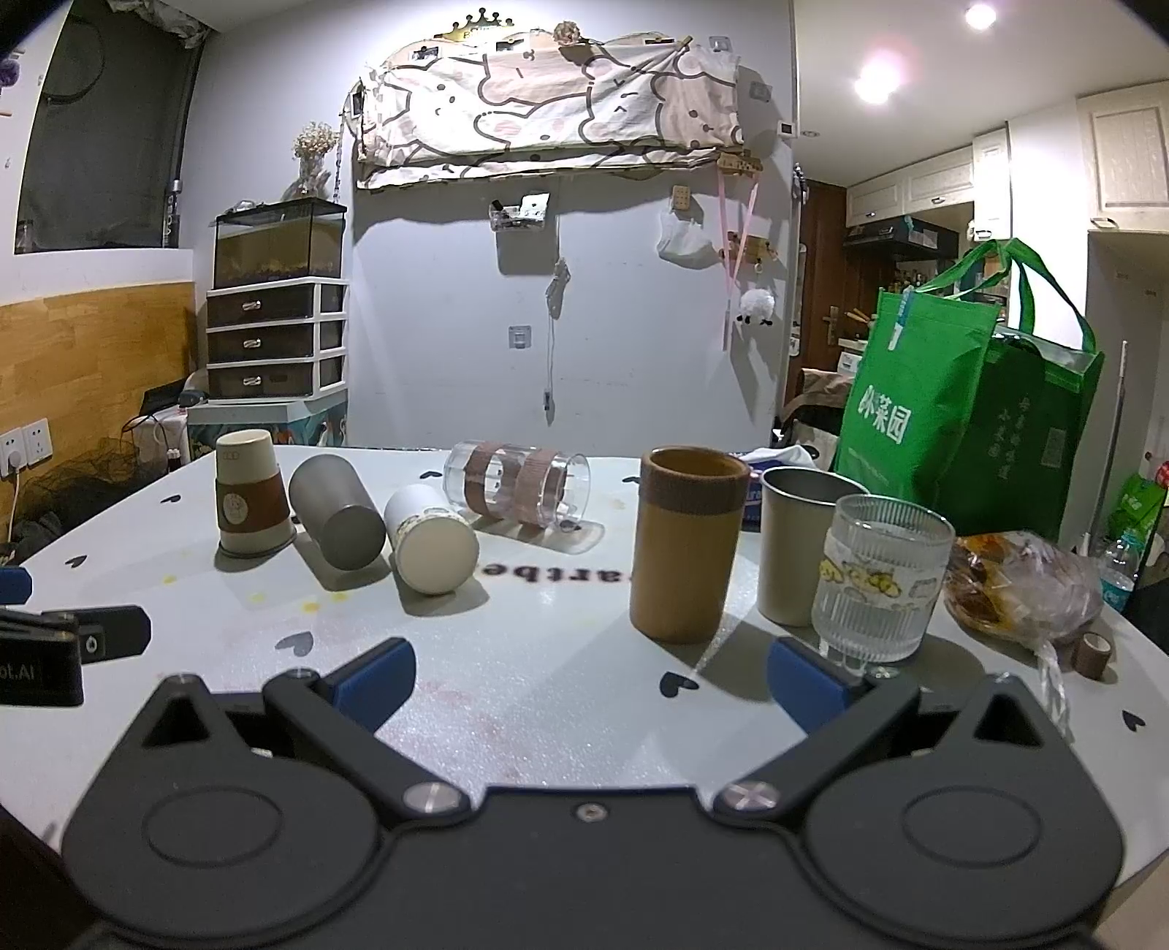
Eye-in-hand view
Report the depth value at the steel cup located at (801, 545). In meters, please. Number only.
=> 0.355
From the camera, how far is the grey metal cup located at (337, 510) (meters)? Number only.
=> 0.404
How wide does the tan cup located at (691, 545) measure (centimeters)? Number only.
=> 6.8
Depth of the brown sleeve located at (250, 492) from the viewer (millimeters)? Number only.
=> 420
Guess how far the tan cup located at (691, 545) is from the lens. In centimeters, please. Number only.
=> 33.6
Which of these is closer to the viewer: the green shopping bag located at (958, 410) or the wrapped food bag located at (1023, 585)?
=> wrapped food bag
